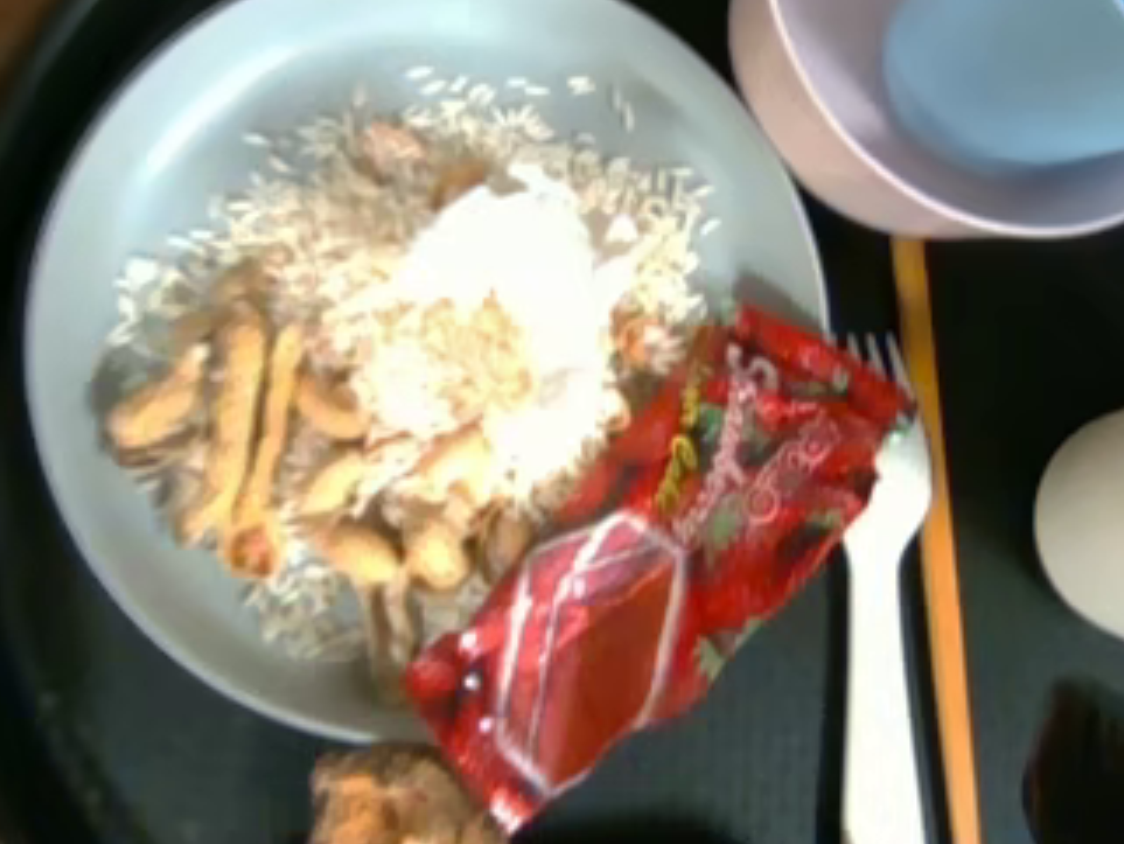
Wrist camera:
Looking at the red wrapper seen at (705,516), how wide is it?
5.0 centimetres

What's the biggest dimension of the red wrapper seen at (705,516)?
12.9 centimetres

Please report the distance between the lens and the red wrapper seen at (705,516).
25.5 centimetres

